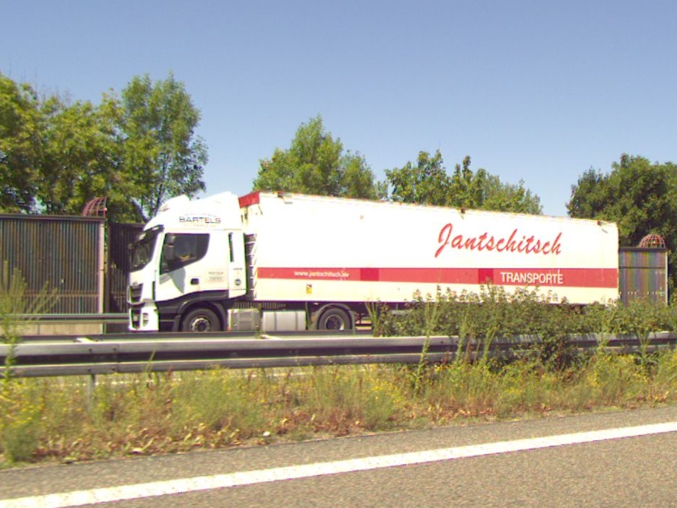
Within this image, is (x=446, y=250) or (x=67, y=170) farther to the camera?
(x=67, y=170)

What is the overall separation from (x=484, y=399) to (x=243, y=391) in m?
3.06

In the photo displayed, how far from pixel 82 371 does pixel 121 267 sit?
69.6 feet

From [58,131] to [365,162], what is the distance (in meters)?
12.2

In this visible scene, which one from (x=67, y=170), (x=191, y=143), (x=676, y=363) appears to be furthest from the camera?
(x=191, y=143)

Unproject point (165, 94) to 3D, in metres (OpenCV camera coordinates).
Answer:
(-7.14, -6.34, 32.23)

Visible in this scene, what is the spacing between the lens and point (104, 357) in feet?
24.5

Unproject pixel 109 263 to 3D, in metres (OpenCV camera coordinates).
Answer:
(-8.22, 0.37, 28.07)

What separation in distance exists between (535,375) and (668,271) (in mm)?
39260

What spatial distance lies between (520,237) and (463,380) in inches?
677

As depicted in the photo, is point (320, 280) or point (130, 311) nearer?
point (320, 280)

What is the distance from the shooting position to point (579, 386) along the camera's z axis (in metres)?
8.44

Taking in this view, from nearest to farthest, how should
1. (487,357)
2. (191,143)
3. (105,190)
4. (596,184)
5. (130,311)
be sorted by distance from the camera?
(487,357) → (130,311) → (105,190) → (191,143) → (596,184)

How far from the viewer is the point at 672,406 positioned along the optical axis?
832cm

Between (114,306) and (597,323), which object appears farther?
(114,306)

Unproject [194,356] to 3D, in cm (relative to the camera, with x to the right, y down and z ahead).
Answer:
(-146, 102, 786)

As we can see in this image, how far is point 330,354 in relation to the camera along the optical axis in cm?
849

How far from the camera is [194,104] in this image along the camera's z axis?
104ft

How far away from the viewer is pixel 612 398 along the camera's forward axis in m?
8.80

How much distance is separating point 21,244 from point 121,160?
5.41 m

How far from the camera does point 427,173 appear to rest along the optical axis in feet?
125

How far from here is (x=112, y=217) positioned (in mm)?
28140

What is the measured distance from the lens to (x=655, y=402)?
28.2 ft
